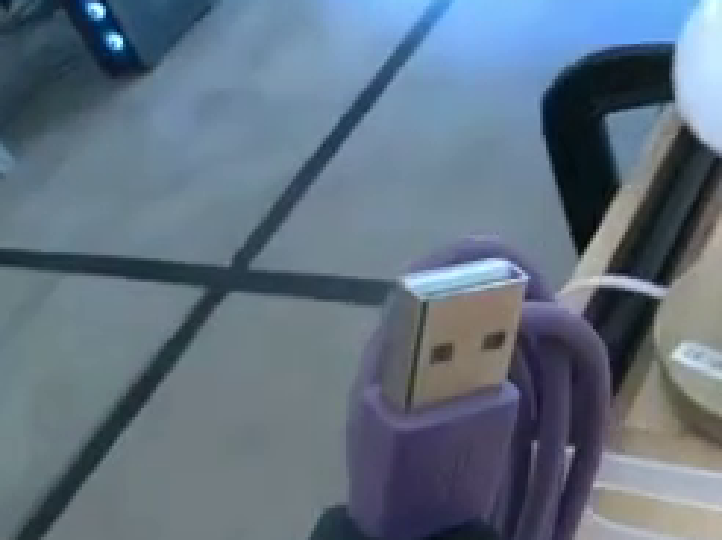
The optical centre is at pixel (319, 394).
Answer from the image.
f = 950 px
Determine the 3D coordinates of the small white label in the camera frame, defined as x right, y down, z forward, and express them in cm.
13.7, -1.3, 34.1

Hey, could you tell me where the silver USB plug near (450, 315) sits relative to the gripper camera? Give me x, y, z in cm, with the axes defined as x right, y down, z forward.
1.2, -0.7, 8.7

